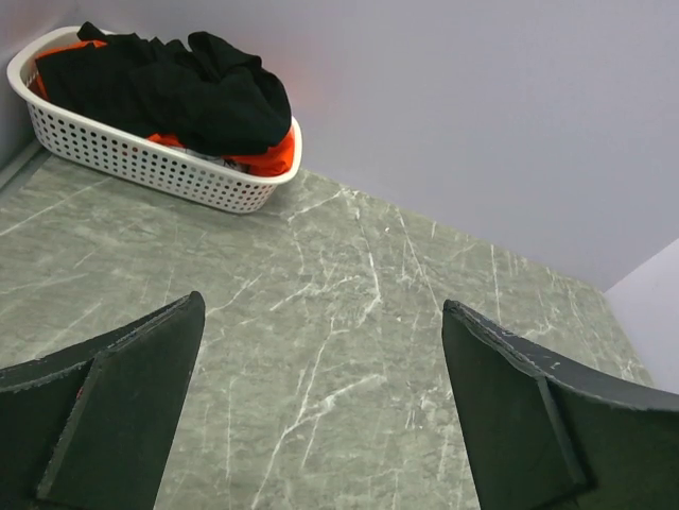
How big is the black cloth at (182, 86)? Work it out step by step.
Physical size: about 28.2 cm
Edge pixels: (58, 53), (290, 116)
Size in the image = sqrt((290 - 58)^2 + (116 - 53)^2) = 240 px
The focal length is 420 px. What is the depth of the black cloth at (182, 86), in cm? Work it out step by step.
Distance from the camera = focal length * physical size / size in the image = 420 * 28.2 / 240 = 49.4 cm
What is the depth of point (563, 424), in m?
0.069
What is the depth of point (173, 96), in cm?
47.6
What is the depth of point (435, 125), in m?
0.716
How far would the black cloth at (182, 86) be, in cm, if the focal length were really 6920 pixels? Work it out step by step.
Distance from the camera = focal length * physical size / size in the image = 6920 * 28.2 / 240 = 813.1 cm
